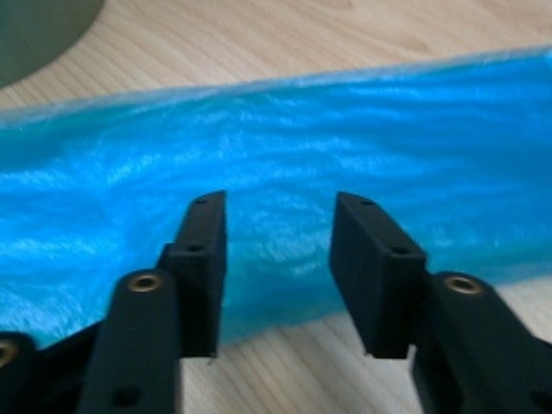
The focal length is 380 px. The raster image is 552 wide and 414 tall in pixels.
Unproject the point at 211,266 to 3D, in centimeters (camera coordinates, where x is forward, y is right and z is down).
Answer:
(7.1, -1.3, 1.1)

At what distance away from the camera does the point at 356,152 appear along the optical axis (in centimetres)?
16.8

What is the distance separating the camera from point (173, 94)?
0.584 feet

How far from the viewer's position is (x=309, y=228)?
0.489 feet

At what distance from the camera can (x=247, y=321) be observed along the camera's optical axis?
0.133 meters

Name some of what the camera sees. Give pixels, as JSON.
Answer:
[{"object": "blue film", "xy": [309, 163]}]

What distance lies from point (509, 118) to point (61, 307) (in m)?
0.202

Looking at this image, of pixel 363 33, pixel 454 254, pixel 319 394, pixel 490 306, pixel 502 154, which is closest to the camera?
pixel 490 306

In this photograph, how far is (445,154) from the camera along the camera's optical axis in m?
0.170

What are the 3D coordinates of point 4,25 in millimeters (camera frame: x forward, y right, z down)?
(156, -122, -82)

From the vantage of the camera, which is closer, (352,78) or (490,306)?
(490,306)

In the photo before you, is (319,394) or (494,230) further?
(494,230)

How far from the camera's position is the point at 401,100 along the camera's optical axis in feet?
0.600

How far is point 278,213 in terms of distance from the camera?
15.1 cm

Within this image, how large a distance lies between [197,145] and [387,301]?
4.44 inches

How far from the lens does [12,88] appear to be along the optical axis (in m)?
0.177

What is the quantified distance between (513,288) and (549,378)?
0.359 feet

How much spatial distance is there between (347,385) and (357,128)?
107 millimetres
